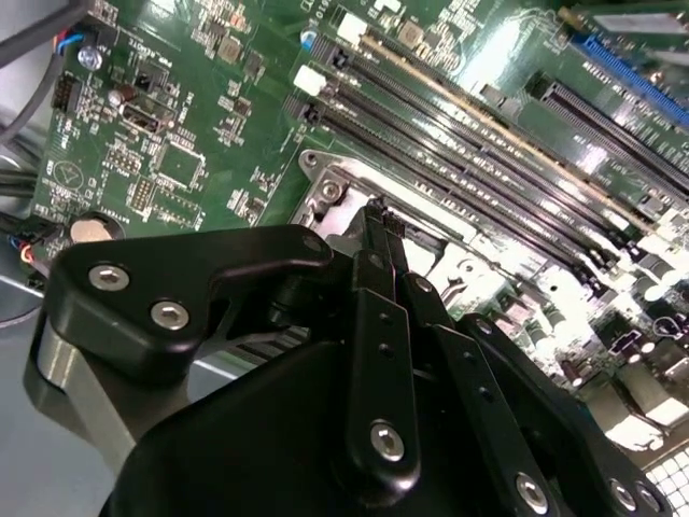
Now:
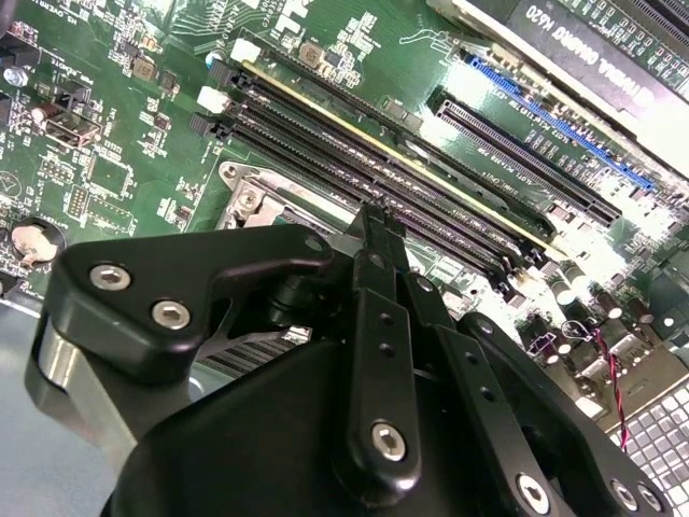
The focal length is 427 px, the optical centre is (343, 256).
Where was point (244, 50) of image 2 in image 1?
[352, 25]
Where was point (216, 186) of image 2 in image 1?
[294, 177]
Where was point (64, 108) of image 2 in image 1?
[143, 91]
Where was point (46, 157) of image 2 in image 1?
[114, 146]
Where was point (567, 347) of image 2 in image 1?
[652, 345]
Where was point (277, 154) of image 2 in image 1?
[364, 141]
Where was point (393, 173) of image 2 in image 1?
[484, 162]
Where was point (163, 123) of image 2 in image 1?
[243, 108]
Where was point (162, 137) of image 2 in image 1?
[240, 123]
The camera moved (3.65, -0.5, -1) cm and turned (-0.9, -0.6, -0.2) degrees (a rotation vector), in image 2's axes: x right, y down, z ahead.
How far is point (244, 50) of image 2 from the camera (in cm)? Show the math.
Same point in image 1: (352, 25)
Lens distortion: small
With the camera's turn undone = (352, 25) rotated by (0.9, 0.6, 0.2) degrees = (357, 16)
Parallax in x = 357 - 244 = 113 px
Pixels from centre = 357 - 343 = 14 px
Depth = (focal length · move right - pixels from centre · move ahead) / parallax = (427 · 3.65 - 14 · (-1)) / 113 = (1558.55 - (-14)) / 113 = 1572.55 / 113 = 13.9 cm
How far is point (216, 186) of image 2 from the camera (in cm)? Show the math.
Same point in image 1: (294, 177)
Lens distortion: small
With the camera's turn undone = (294, 177) rotated by (0.9, 0.6, 0.2) degrees = (299, 170)
Parallax in x = 299 - 216 = 83 px
Pixels from centre = 299 - 343 = -44 px
Depth = (focal length · move right - pixels from centre · move ahead) / parallax = (427 · 3.65 - (-44) · (-1)) / 83 = (1558.55 - 44) / 83 = 1514.55 / 83 = 18.2 cm
